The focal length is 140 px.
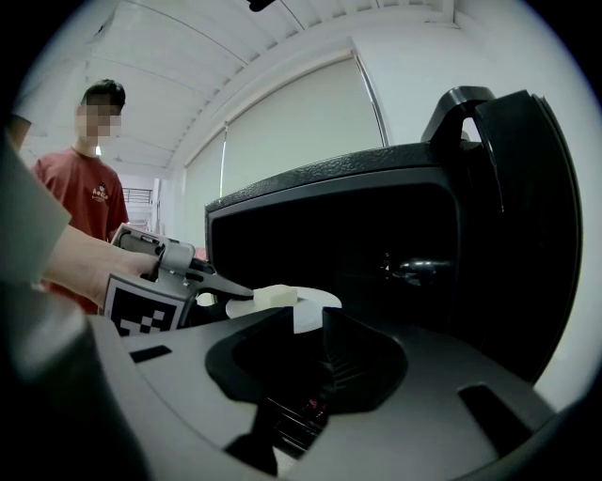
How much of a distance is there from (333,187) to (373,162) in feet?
0.124

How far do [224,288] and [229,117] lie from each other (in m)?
2.292

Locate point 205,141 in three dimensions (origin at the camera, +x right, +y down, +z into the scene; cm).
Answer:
(-160.7, -158.6, 177.6)

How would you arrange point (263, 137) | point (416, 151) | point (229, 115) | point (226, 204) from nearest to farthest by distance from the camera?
point (416, 151) → point (226, 204) → point (263, 137) → point (229, 115)

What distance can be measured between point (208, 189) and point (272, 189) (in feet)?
7.115

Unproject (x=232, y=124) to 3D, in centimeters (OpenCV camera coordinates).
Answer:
(-93.5, -149.8, 145.4)

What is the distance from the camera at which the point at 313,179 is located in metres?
0.122

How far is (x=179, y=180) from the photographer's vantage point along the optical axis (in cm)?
230.1

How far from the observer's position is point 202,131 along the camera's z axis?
65.33 inches

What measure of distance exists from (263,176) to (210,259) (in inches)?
44.99

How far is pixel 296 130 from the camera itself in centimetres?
99.8

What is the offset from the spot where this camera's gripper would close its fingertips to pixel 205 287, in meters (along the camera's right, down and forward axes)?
(-0.105, 0.003, 0.032)

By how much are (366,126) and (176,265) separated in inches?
44.26

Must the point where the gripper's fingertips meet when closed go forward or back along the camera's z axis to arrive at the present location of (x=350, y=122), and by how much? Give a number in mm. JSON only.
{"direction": "forward", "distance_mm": 684}

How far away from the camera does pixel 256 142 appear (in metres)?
1.229

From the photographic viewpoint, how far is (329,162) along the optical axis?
0.113m

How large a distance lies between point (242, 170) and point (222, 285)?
1514mm

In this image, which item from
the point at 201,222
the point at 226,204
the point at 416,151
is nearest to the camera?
the point at 416,151

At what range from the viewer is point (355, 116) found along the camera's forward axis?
0.768m

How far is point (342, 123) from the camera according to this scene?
817 mm

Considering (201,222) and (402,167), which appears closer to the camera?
(402,167)

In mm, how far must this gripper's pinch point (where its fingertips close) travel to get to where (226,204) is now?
181

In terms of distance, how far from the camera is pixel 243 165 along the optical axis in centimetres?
133.2

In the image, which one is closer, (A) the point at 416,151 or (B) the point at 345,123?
(A) the point at 416,151

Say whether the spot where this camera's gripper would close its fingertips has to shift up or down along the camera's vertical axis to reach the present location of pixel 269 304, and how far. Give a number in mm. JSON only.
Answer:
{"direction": "down", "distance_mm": 32}

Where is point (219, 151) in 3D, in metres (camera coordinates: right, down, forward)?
(-1.150, -1.183, 1.594)

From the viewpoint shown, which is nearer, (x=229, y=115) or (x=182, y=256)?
(x=182, y=256)
